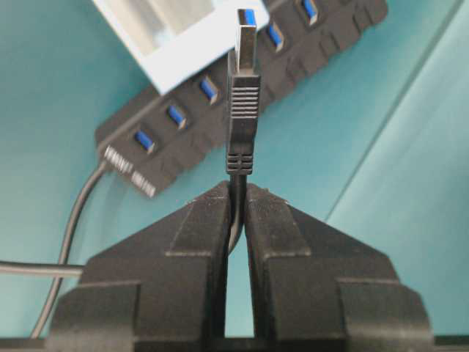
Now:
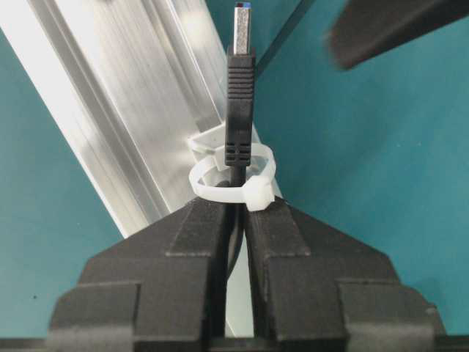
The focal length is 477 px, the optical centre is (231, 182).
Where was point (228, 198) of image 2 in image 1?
moved
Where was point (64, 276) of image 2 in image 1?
out of view
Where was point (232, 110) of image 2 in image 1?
moved
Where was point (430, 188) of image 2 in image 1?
out of view
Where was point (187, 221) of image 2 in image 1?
on the gripper
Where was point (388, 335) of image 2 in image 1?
on the gripper
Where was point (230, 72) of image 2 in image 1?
moved
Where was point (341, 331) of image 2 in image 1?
on the gripper
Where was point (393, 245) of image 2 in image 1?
out of view
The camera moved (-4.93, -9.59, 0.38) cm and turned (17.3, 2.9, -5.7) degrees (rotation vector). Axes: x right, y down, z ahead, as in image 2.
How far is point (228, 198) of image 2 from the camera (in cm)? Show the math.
Match in image 1: it moved, so can't triangulate
Depth: about 12.8 cm
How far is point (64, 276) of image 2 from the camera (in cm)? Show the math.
Match in image 1: out of view, so can't triangulate
Depth: about 20.2 cm
